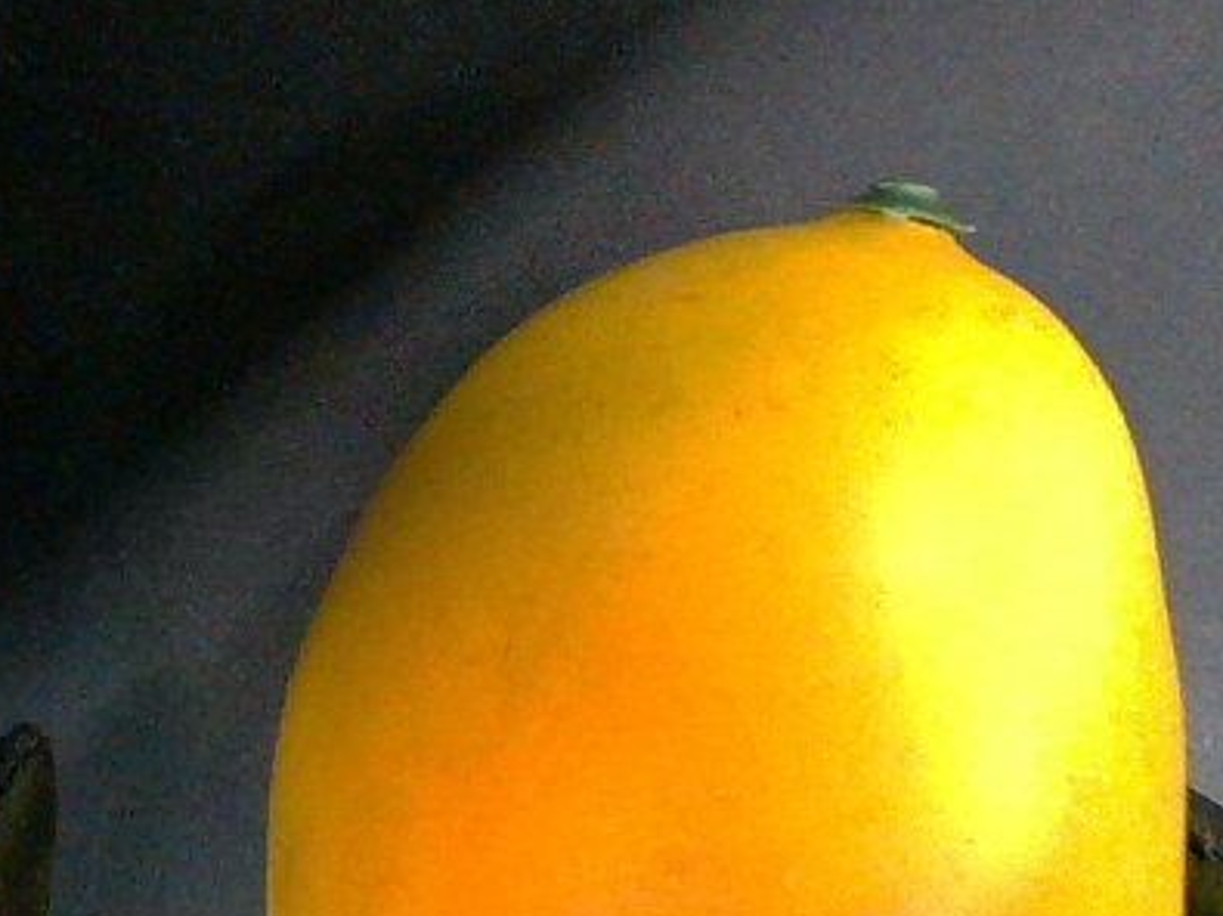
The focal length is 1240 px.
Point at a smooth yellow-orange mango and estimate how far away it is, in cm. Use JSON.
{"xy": [729, 784], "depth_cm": 6.4}
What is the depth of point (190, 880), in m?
0.123
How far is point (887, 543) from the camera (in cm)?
6.6
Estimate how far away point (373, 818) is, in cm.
7.3
